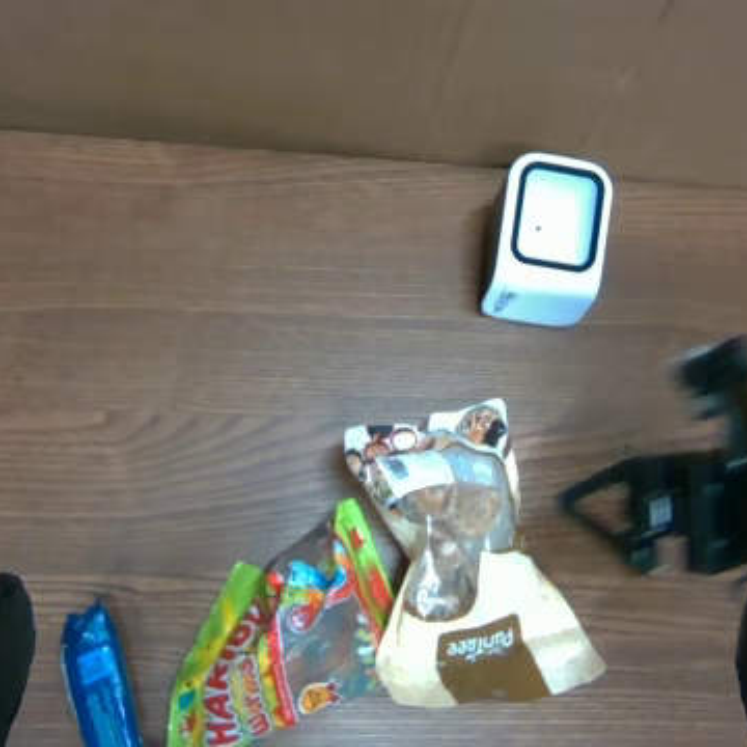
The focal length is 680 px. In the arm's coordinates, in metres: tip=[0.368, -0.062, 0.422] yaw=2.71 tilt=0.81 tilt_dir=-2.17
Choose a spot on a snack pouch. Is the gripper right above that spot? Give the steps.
Snack pouch: pixel (281, 660)
Going straight down, the gripper lands at: (281, 615)
Gap right in the image ≈ 0.002 m
Gap up in the image ≈ -0.028 m
Image right, in the arm's axes = (cos(yaw), sin(yaw)) = (cos(2.71), sin(2.71)) = (-0.908, 0.418)
Image up, in the arm's axes = (-sin(yaw), cos(yaw)) = (-0.418, -0.908)
Move = gap right · image right + gap up · image up = 0.002 · (-0.908, 0.418) + (-0.028) · (-0.418, -0.908) = (0.010, 0.026) m
New position = tip + move = (0.368, -0.062) + (0.010, 0.026) = (0.378, -0.036) m
Length of the move = √(0.010² + 0.026²) = 0.028 m
Lined up (within 0.02 m)? 0.028 ≥ 0.02, so no
